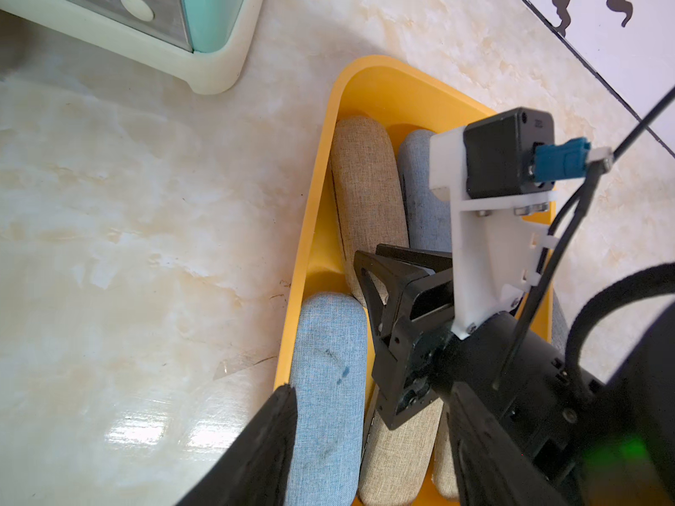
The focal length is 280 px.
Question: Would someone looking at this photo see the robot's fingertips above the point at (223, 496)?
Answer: yes

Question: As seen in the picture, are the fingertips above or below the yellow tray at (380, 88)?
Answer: below

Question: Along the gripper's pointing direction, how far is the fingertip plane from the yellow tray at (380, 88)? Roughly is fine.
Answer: 0.19 meters

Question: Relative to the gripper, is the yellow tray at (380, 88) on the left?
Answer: no

